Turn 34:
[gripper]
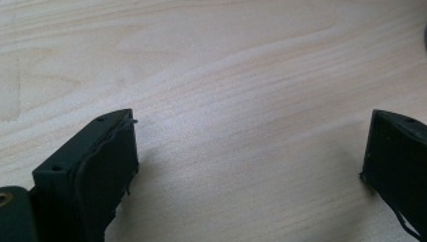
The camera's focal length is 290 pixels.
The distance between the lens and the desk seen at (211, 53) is 127 mm.
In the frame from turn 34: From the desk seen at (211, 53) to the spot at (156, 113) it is 36 mm.
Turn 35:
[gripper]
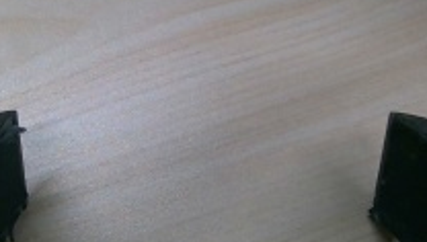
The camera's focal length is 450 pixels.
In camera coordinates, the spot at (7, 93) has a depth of 111 mm.
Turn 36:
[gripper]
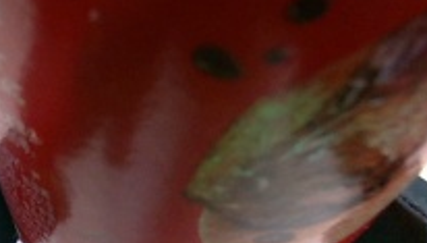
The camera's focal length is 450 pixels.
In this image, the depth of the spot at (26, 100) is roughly 42 mm.
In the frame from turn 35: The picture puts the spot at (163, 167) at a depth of 107 mm.
